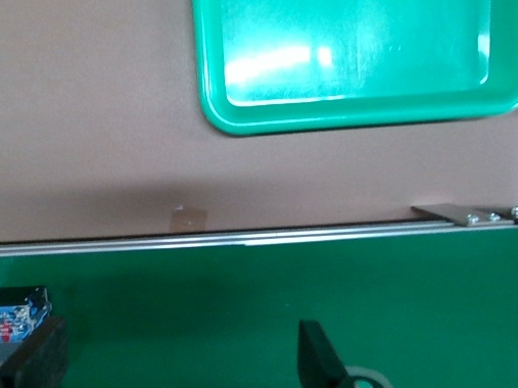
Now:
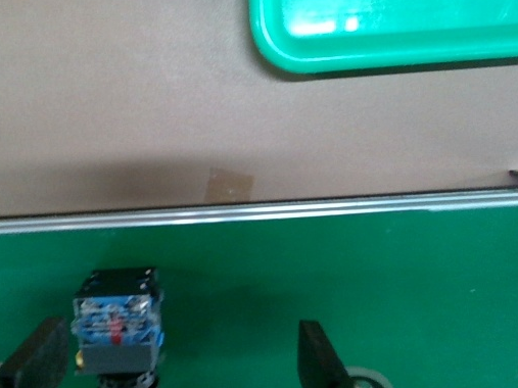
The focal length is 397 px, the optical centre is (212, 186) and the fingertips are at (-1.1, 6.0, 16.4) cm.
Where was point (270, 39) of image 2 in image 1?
[214, 110]
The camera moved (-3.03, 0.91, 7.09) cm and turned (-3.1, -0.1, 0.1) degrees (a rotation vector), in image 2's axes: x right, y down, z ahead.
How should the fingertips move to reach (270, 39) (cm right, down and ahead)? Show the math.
In image 1: (214, 110)
Lens distortion: small
Without the rotation = (214, 110) rotated by (3.1, 0.1, -0.1) degrees = (215, 87)
Disparity in x = 215 - 270 = -55 px
Pixels from centre = 215 - 212 = 3 px
Depth = (focal length · move right - pixels from centre · move ahead) / disparity = (397 · (-3.03) - 3 · 7.09) / (-55) = (-1202.91 - 21.27) / (-55) = -1224.18 / (-55) = 22.3 cm
Right of the camera = (x - centre x) · depth / focal length = (270 - 212) · 22.3 / 397 = 3.3 cm
Down from the camera = (y - centre y) · depth / focal length = (39 - 186) · 22.3 / 397 = -8.3 cm
Offset = (right, down, depth) - fingertips = (3.3, -8.3, 22.3) - (-1.1, 6.0, 16.4) = (4.4, -14.3, 5.9) cm
Between the fingers? no
